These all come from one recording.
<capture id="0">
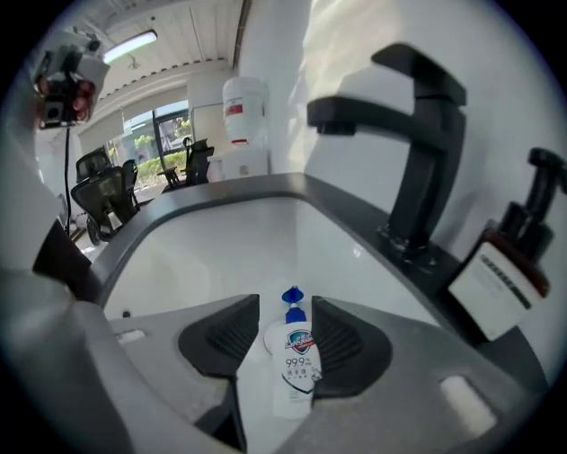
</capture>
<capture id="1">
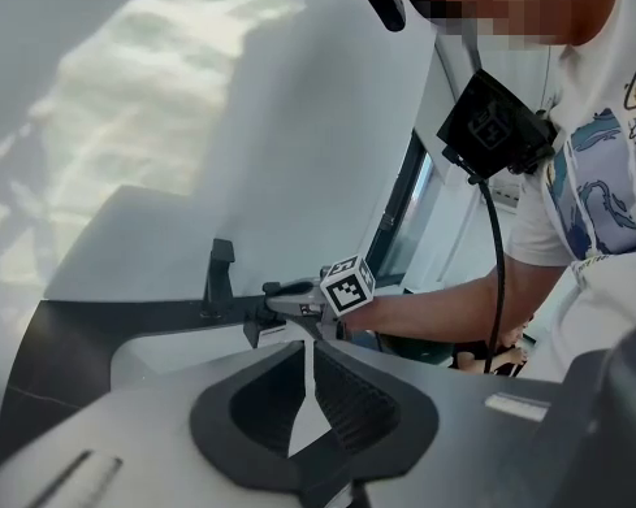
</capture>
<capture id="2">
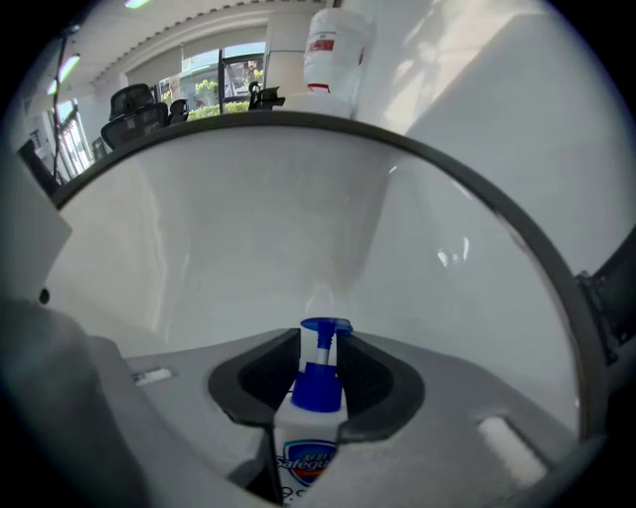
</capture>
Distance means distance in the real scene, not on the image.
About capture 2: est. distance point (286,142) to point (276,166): 0.025m
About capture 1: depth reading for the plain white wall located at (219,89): 0.286m
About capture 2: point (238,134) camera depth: 0.112m
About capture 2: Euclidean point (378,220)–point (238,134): 0.157m
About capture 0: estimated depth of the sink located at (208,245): 0.246m
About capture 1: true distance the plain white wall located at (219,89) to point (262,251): 0.399m
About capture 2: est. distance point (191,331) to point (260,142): 0.218m
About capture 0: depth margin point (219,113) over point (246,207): 1.782m
